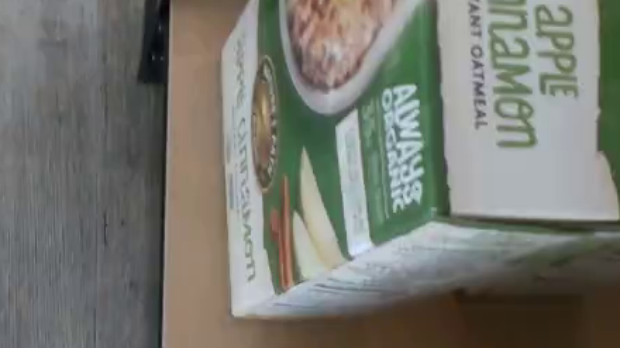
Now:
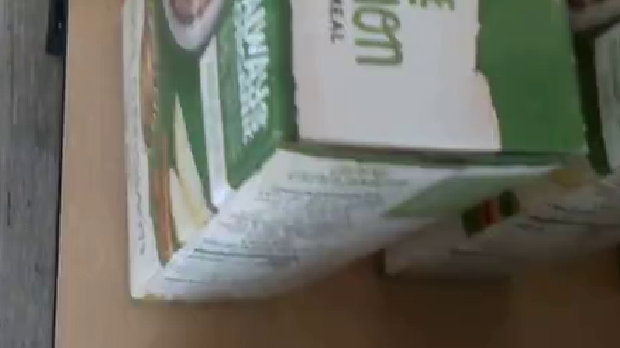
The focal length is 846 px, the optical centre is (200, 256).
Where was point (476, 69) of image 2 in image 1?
[598, 150]
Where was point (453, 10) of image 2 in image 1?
[577, 97]
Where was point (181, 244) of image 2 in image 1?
[303, 279]
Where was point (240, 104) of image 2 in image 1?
[389, 177]
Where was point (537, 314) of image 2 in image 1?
[607, 331]
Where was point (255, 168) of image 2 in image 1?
[404, 232]
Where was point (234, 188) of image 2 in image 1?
[376, 244]
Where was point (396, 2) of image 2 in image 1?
[530, 92]
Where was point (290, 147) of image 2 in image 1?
[442, 220]
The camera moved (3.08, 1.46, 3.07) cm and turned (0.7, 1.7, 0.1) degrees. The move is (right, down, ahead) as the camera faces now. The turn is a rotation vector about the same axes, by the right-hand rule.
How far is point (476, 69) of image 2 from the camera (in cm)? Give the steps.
Same point in image 1: (598, 150)
Lens distortion: small
Without the rotation = (598, 150) rotated by (-0.7, -1.7, -0.1) degrees = (567, 161)
Disparity in y = 161 - 69 = 92 px
Pixels from centre = 161 - 256 = -95 px
Depth = (focal length * move down - pixels from centre * move ahead) / disparity = (846 * 1.46 - (-95) * 3.07) / 92 = (1235.16 - (-291.65)) / 92 = 1526.81 / 92 = 16.6 cm
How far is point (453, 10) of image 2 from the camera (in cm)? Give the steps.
Same point in image 1: (577, 97)
Lens distortion: small
Without the rotation = (577, 97) rotated by (-0.7, -1.7, -0.1) degrees = (546, 109)
Disparity in y = 109 - 10 = 99 px
Pixels from centre = 109 - 256 = -147 px
Depth = (focal length * move down - pixels from centre * move ahead) / disparity = (846 * 1.46 - (-147) * 3.07) / 99 = (1235.16 - (-451.29)) / 99 = 1686.45 / 99 = 17.0 cm
